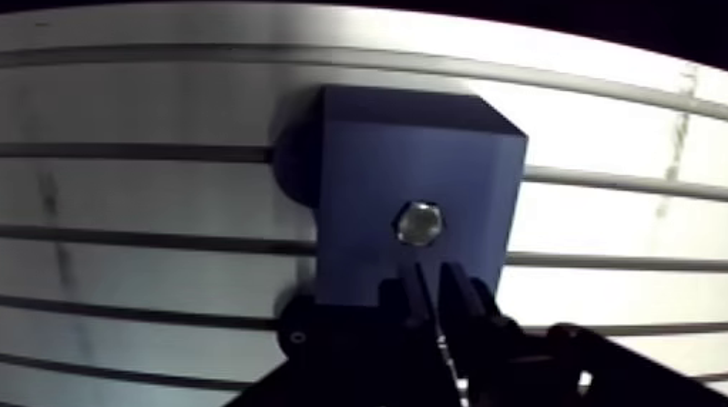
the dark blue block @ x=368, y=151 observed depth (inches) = 7.5
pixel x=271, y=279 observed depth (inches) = 11.4
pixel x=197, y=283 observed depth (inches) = 11.3
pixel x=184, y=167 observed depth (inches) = 10.3
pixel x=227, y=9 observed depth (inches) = 9.2
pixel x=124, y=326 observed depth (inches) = 11.7
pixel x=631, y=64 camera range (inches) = 9.9
